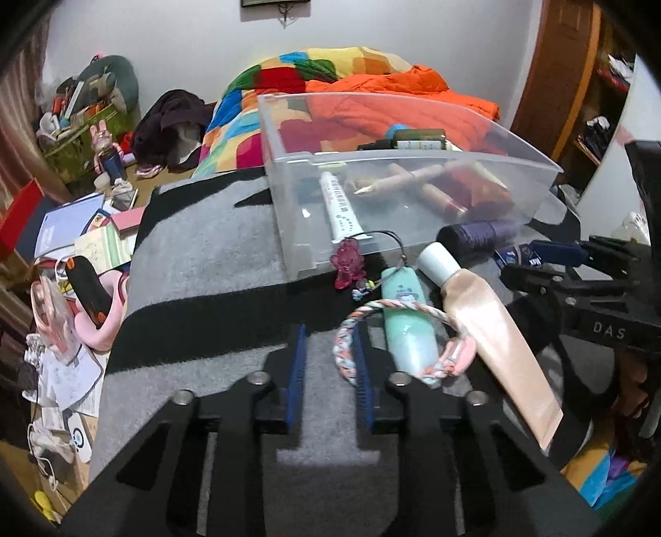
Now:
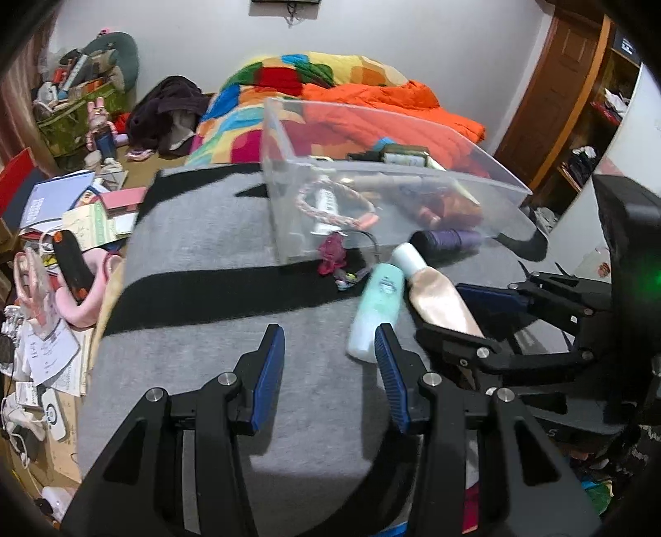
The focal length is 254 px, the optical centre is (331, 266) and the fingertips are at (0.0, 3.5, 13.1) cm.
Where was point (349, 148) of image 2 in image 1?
[360, 141]
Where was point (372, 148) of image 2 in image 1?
[384, 137]
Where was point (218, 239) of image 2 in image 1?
[216, 259]
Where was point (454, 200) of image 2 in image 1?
[481, 186]
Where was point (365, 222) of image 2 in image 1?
[385, 221]
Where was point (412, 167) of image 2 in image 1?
[428, 152]
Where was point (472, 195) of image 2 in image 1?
[498, 178]
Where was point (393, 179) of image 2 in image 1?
[409, 168]
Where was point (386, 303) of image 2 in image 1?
[415, 320]
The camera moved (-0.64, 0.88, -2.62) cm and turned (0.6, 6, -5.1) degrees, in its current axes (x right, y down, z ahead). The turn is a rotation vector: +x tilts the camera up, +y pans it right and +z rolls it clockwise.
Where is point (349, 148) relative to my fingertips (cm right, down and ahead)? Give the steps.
Match in image 1: (360, 141)
Lens distortion: small
With the camera's turn undone = (360, 141) rotated by (-0.6, -6, 5.1) degrees = (344, 147)
Shift in x = 344 - 349 = -5 px, too small to triangulate
Estimated depth ~ 28.3 cm
Right of the camera ~ 2.2 cm
Down from the camera ~ -14.2 cm
From the fingertips = (right, down, depth) - fingertips = (2.2, -14.2, 28.3) - (0.0, 3.5, 13.1) = (2.2, -17.7, 15.2) cm
Between the fingers? no
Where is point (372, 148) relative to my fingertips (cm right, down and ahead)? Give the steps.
Match in image 1: (384, 137)
Lens distortion: too large to triangulate
Estimated depth ~ 28.6 cm
Right of the camera ~ 5.1 cm
Down from the camera ~ -14.5 cm
From the fingertips = (right, down, depth) - fingertips = (5.1, -14.5, 28.6) - (0.0, 3.5, 13.1) = (5.1, -18.0, 15.5) cm
Between the fingers? no
